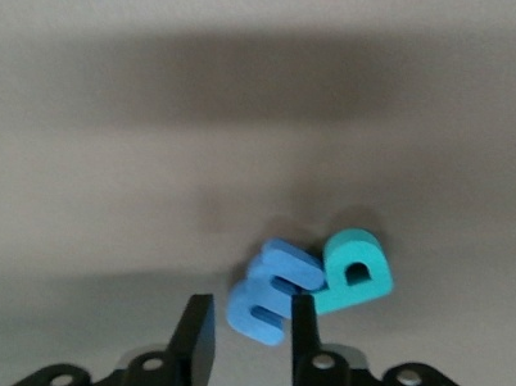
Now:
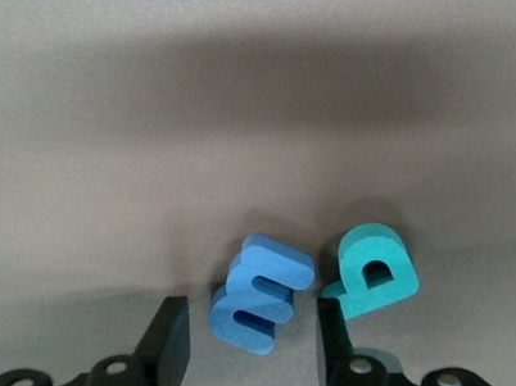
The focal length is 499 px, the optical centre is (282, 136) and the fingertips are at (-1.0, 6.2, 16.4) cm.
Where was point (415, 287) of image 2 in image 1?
[389, 287]
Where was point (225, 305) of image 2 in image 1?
[244, 301]
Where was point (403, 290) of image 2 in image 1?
[378, 289]
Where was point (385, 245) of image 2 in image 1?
[366, 249]
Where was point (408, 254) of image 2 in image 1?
[386, 257]
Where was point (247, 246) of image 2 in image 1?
[267, 249]
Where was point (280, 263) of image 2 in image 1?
[295, 264]
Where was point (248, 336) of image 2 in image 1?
[262, 329]
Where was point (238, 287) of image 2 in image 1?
[256, 285]
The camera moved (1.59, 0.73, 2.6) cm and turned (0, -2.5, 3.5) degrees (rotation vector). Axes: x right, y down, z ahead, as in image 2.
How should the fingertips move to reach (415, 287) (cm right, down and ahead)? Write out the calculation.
In image 1: (389, 287)
Lens distortion: small
Without the rotation = (389, 287) rotated by (0, 2.5, -3.5) degrees = (421, 281)
Disparity in x = 421 - 415 = 6 px, too small to triangulate
Depth ≈ 14.9 cm
Right of the camera = (x - centre x) * depth / focal length = (415 - 282) * 14.9 / 499 = 4.0 cm
Down from the camera = (y - centre y) * depth / focal length = (287 - 136) * 14.9 / 499 = 4.5 cm
Offset = (right, down, depth) - fingertips = (4.0, 4.5, 14.9) - (-1.0, 6.2, 16.4) = (5.0, -1.7, -1.5) cm
Is that point where the fingertips would close? no
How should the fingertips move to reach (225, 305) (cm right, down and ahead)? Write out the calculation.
In image 1: (244, 301)
Lens distortion: small
Without the rotation = (244, 301) rotated by (0, 2.5, -3.5) degrees = (276, 302)
Disparity in x = 276 - 225 = 51 px
Pixels from centre = 276 - 282 = -6 px
Depth = (focal length * move right - pixels from centre * move ahead) / disparity = (499 * 1.59 - (-6) * 2.6) / 51 = (793.41 - (-15.6)) / 51 = 809.01 / 51 = 15.9 cm
Right of the camera = (x - centre x) * depth / focal length = (225 - 282) * 15.9 / 499 = -1.8 cm
Down from the camera = (y - centre y) * depth / focal length = (305 - 136) * 15.9 / 499 = 5.4 cm
Offset = (right, down, depth) - fingertips = (-1.8, 5.4, 15.9) - (-1.0, 6.2, 16.4) = (-0.8, -0.8, -0.5) cm
Is that point where the fingertips would close? yes
